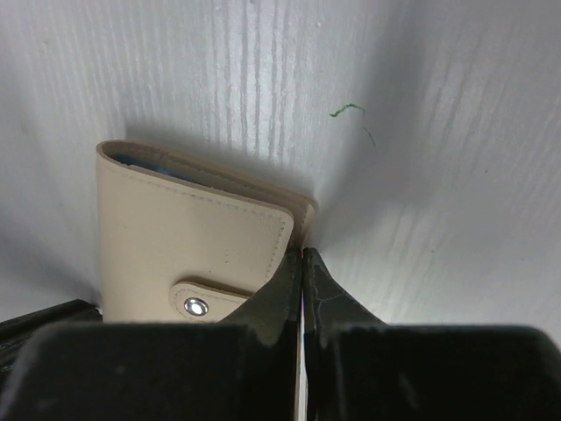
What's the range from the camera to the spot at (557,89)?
around 103 mm
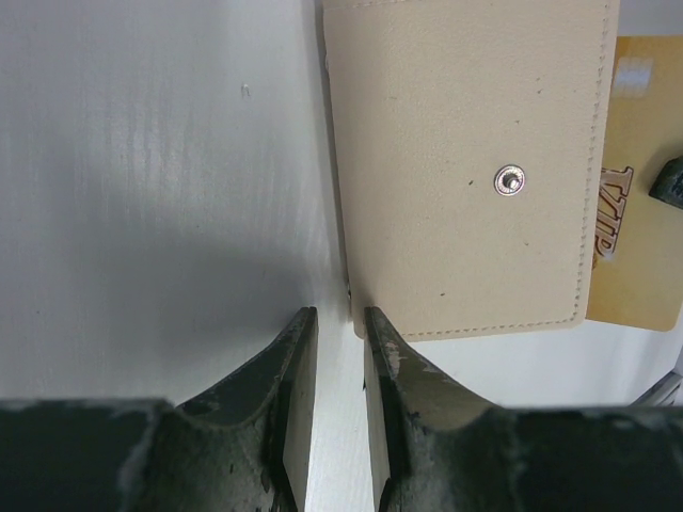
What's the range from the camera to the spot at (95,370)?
around 111 mm
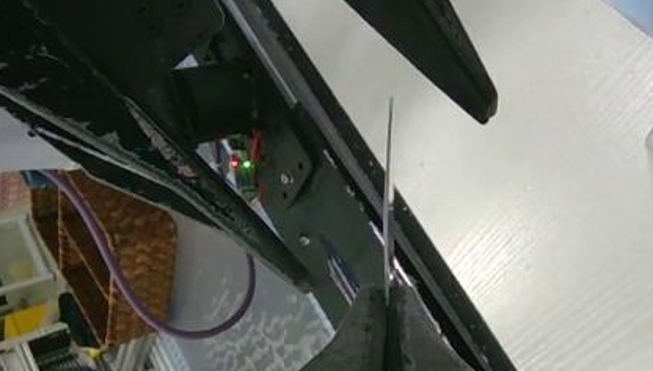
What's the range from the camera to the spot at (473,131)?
around 401 mm
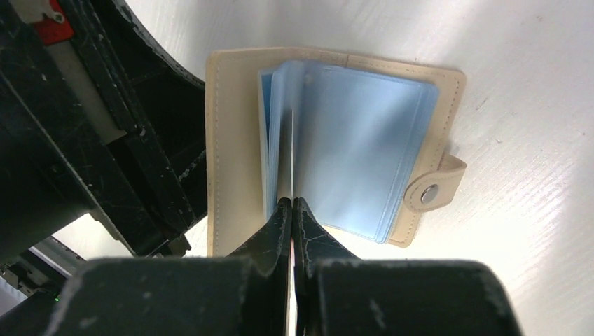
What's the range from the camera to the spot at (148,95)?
around 105 mm
